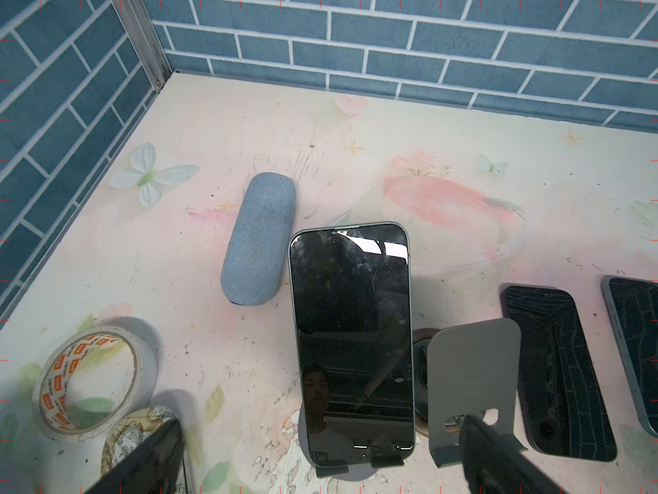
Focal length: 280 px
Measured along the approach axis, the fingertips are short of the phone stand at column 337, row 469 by 2 inches.
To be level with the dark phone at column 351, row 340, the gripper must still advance 3 inches.
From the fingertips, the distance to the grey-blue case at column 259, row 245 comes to 9 inches.
